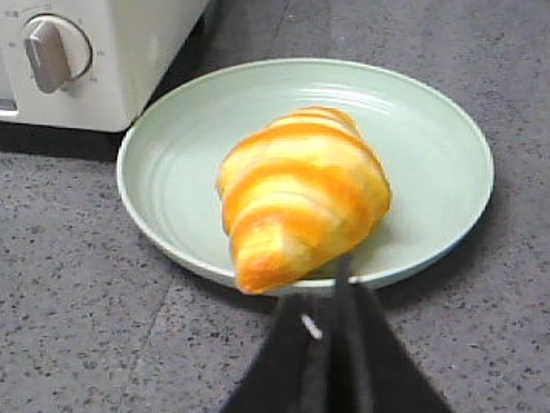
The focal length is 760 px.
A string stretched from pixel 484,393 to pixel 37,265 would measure 8 in.
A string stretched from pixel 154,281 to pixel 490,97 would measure 10 in.
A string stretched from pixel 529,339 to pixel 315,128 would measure 5 in.
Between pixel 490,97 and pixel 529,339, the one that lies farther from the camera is pixel 490,97.
